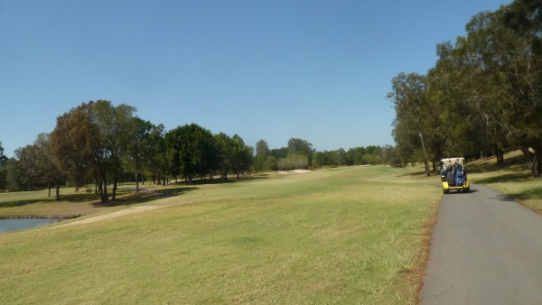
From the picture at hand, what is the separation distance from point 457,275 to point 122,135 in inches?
2042

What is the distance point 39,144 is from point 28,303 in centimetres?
6749

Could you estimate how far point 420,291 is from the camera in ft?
21.6

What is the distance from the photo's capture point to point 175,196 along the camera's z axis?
163 ft

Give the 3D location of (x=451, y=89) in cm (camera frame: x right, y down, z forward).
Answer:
(1625, -566, 3463)

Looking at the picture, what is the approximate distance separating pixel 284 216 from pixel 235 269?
1035cm

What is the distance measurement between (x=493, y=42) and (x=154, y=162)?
5894 cm

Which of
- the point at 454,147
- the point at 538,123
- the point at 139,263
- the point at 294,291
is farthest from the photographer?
the point at 454,147

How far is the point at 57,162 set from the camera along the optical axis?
52.5m

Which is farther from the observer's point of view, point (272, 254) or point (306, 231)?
point (306, 231)

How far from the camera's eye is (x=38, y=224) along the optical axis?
123ft

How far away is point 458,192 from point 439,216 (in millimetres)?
12051

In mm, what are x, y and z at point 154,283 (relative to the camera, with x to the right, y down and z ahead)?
(-2678, 3009, 8774)

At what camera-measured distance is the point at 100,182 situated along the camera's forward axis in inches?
2152

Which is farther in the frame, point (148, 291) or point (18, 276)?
point (18, 276)

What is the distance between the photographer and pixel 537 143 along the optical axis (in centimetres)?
3154

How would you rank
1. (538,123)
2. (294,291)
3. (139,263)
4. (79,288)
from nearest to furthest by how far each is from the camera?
(294,291) < (79,288) < (139,263) < (538,123)

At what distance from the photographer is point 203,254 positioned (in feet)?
37.9

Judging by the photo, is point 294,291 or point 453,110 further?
point 453,110

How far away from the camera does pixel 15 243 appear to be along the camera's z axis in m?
18.8

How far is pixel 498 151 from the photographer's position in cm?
5511

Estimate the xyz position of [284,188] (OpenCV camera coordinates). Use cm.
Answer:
(153, 418, 4488)

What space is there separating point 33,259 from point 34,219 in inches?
1372
